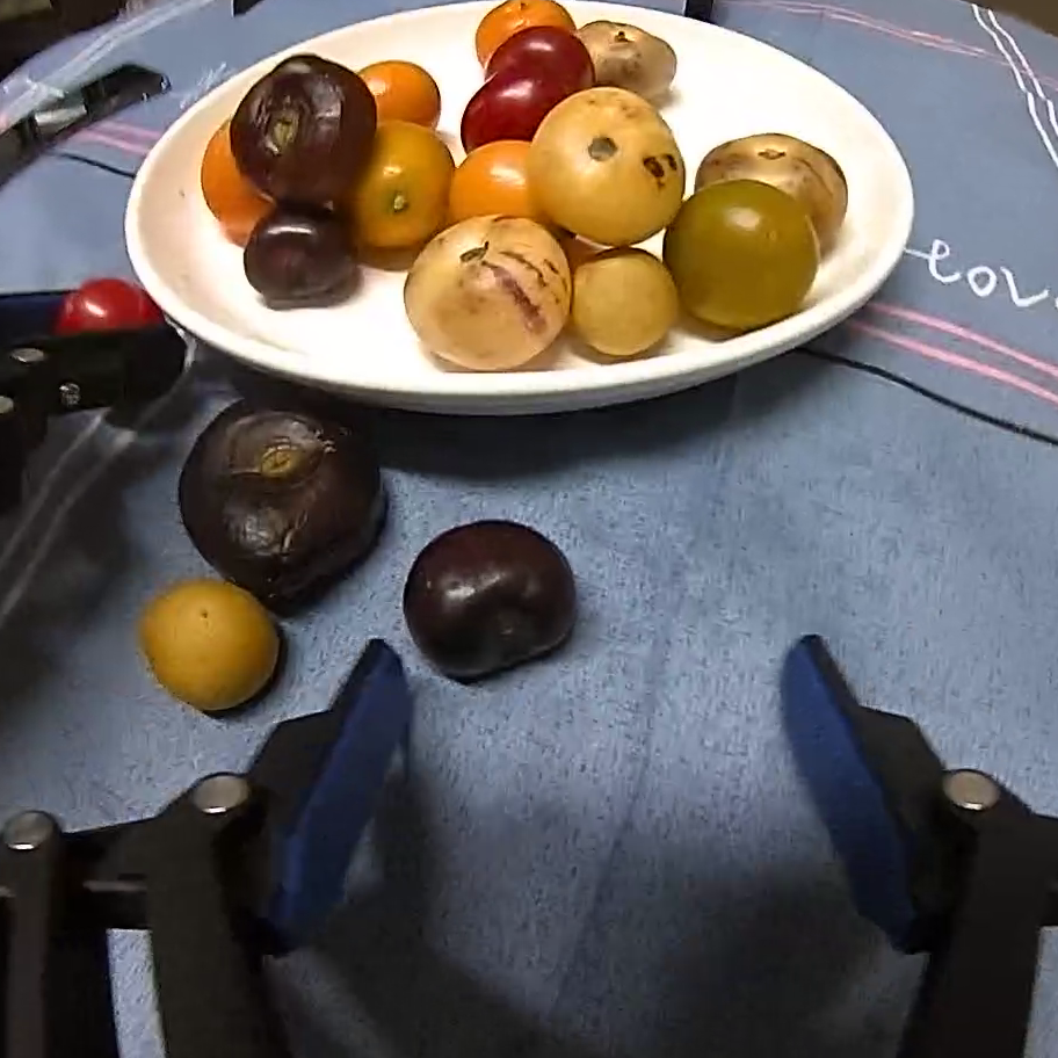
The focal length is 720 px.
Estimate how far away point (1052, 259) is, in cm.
22.7
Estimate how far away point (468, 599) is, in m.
0.120
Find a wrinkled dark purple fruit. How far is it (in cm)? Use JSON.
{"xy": [280, 501], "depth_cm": 12.9}
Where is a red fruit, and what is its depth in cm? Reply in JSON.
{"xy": [106, 306], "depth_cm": 14.2}
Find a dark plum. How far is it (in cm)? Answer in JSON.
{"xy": [488, 600], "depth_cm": 12.0}
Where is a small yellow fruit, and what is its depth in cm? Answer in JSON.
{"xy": [210, 643], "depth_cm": 11.1}
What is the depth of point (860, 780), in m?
0.079
